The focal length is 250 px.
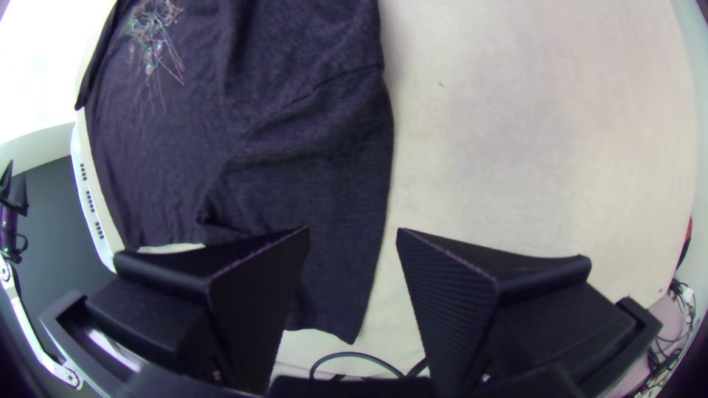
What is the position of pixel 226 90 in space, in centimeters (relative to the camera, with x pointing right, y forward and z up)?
(-10.3, 18.0, 6.4)

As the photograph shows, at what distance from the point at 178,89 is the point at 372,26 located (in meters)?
0.20

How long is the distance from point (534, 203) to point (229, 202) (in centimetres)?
24.4

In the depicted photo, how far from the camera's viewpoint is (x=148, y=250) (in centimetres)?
32.2

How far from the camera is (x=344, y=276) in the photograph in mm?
190

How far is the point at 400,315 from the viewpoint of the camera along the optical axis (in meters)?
0.19

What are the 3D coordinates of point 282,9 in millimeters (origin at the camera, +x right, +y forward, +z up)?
(-52, 152, 115)

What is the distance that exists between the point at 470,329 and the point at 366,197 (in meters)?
0.12

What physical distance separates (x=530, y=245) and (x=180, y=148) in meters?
0.33

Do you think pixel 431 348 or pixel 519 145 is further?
pixel 519 145

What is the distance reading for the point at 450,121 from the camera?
141mm

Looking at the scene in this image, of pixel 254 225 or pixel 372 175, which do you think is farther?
pixel 254 225

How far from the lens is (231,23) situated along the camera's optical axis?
16.6 cm

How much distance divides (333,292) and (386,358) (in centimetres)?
10.8

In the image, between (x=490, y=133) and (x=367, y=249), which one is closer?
(x=490, y=133)

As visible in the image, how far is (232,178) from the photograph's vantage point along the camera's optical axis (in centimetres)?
20.1

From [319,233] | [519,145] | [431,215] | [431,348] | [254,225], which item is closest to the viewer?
[431,348]

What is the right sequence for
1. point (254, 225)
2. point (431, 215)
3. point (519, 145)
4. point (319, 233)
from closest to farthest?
point (519, 145), point (431, 215), point (319, 233), point (254, 225)

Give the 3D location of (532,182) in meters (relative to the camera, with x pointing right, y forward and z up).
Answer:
(0.114, 0.133, -0.009)

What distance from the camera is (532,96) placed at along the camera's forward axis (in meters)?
0.12

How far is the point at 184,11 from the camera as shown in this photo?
7.06 inches

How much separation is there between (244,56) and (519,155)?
20.7cm

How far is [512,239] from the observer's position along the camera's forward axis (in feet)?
0.48
